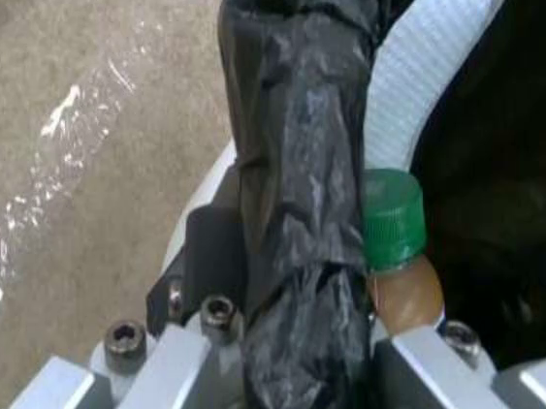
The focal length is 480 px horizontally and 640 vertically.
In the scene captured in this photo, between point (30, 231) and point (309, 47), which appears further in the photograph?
point (30, 231)

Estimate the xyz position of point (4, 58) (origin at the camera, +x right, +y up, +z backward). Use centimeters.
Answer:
(-23.9, 9.8, -39.5)

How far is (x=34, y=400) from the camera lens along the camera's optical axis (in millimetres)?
75

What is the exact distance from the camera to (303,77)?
0.10 m

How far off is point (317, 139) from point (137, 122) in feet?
1.21

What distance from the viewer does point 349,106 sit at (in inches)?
4.04

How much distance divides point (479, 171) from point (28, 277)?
0.32 meters

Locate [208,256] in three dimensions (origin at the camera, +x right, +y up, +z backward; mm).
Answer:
(-16, -9, -112)

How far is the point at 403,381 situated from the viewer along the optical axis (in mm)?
89

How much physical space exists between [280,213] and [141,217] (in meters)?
0.34

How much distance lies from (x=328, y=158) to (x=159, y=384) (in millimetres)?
46

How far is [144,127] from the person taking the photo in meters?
0.44

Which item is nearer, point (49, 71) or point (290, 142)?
point (290, 142)

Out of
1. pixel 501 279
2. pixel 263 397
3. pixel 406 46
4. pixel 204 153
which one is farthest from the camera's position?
pixel 204 153

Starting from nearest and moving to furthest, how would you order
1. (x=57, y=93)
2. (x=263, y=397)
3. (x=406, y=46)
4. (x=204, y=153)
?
1. (x=263, y=397)
2. (x=406, y=46)
3. (x=57, y=93)
4. (x=204, y=153)

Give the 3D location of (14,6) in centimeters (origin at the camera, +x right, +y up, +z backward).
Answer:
(-24.2, 14.0, -41.4)

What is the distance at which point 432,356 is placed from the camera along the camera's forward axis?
8.8 cm

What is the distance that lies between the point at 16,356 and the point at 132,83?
0.702 feet

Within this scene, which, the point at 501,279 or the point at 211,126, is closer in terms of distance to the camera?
the point at 501,279

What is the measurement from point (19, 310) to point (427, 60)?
1.028ft

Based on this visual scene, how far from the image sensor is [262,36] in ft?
0.34

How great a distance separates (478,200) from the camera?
23.2 cm

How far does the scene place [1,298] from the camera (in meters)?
0.34
